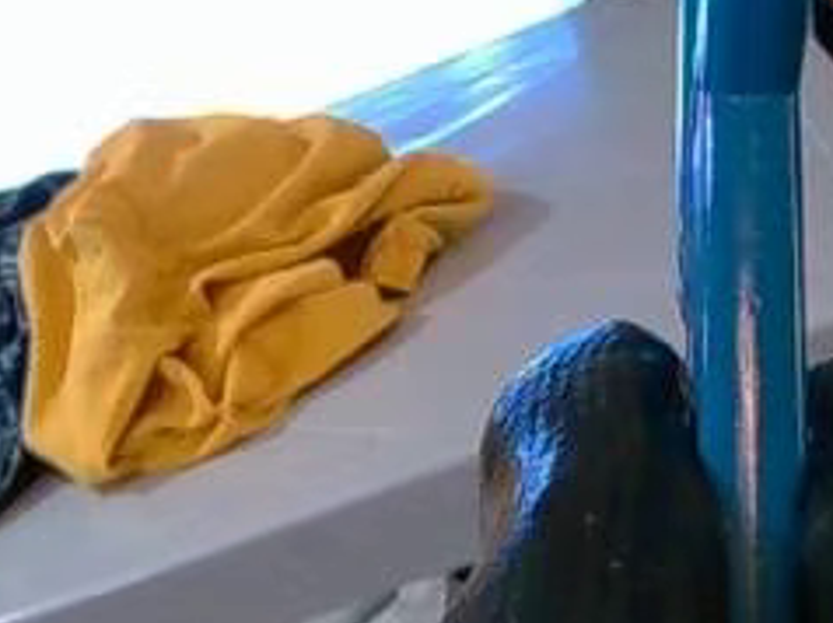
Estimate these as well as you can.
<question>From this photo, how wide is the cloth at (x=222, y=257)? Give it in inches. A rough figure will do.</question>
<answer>7 inches</answer>
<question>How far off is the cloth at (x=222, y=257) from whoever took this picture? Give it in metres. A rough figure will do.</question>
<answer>0.63 metres</answer>
